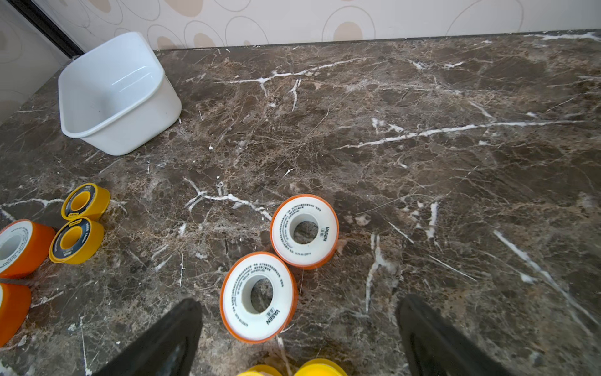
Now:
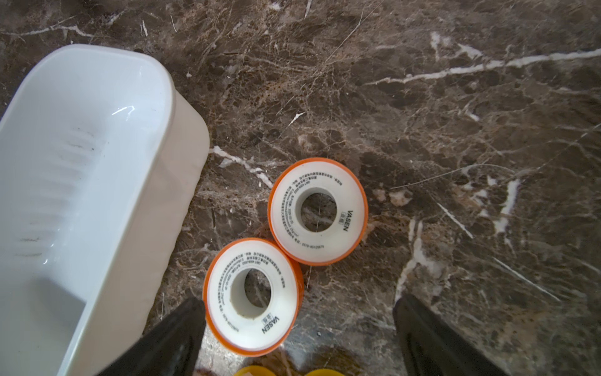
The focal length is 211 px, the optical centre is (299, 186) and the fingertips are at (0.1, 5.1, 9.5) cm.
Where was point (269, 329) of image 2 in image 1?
[272, 320]
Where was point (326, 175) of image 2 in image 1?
[310, 205]
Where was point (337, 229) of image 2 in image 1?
[319, 240]
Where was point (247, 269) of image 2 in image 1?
[254, 277]
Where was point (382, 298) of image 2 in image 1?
[357, 294]
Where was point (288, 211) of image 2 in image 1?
[284, 231]
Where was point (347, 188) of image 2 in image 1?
[324, 213]
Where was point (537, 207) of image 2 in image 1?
[450, 219]
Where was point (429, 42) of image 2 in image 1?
[371, 123]
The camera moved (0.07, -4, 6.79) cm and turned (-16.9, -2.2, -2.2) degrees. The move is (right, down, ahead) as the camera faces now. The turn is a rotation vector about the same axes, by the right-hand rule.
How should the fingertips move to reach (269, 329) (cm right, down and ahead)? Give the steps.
Same point in image 1: (272, 320)
Lens distortion: small
Without the rotation = (272, 320) rotated by (16.9, 2.2, 2.2) degrees = (280, 243)
Disparity in y = 243 − 329 = -86 px
Pixels from centre = 243 − 186 = 57 px
Depth = (focal length × move down − pixels from centre × move ahead) ÷ disparity = (211 × (-4) − 57 × 6.79) ÷ (-86) = (-844 − 387.03) ÷ (-86) = -1231.03 ÷ (-86) = 14.3 cm
Right of the camera ≈ -2.0 cm
Down from the camera ≈ 9.0 cm
Offset = (right, down, depth) − fingertips = (-2.0, 9.0, 14.3) − (0.1, 5.1, 9.5) = (-2.1, 3.9, 4.8) cm
Would closing now pinch that exact spot? no
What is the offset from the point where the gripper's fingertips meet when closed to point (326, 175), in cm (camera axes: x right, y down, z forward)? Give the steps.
Same point in image 1: (310, 205)
Lens distortion: small, but non-square pixels can throw off triangulation
Estimated depth ≈ 15.6 cm
Right of the camera = (x − centre x) × depth ÷ focal length = (326 − 299) × 15.6 ÷ 211 = 2.0 cm
Down from the camera = (y − centre y) × depth ÷ focal length = (175 − 186) × 15.6 ÷ 211 = -0.8 cm
Offset = (right, down, depth) − fingertips = (2.0, -0.8, 15.6) − (0.1, 5.1, 9.5) = (1.9, -5.9, 6.1) cm
Would closing now pinch that exact spot? no
